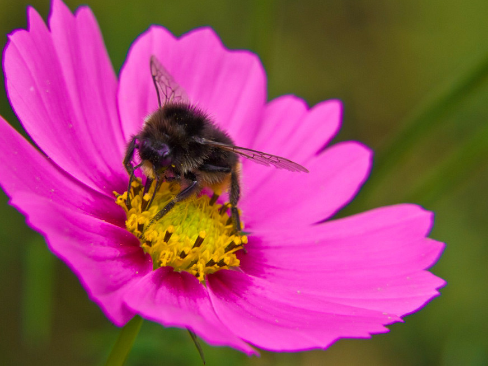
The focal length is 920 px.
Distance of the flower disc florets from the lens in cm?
11 cm
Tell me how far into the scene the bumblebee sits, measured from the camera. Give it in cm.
10 cm
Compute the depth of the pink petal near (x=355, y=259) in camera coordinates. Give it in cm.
11 cm
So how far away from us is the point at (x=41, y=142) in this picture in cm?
10 cm
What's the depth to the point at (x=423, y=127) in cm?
11 cm
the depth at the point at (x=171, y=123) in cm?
10 cm
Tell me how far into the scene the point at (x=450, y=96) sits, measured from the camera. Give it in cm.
11 cm
